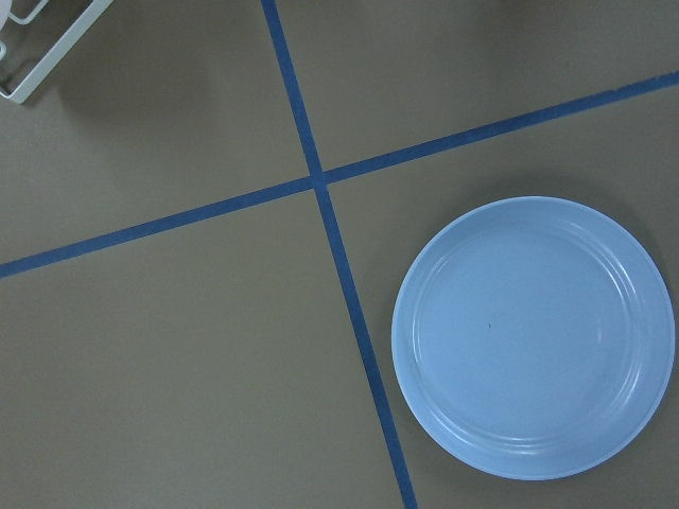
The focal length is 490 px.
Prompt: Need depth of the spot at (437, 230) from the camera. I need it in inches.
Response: about 15.0 inches

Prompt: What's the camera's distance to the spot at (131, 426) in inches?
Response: about 15.2 inches

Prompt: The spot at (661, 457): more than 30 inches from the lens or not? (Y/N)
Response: N

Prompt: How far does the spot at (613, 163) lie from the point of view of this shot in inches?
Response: about 14.9 inches

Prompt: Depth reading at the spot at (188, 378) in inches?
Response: about 15.1 inches

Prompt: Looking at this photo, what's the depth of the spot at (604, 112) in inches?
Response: about 14.9 inches

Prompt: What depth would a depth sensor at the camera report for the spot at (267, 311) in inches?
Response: about 15.1 inches

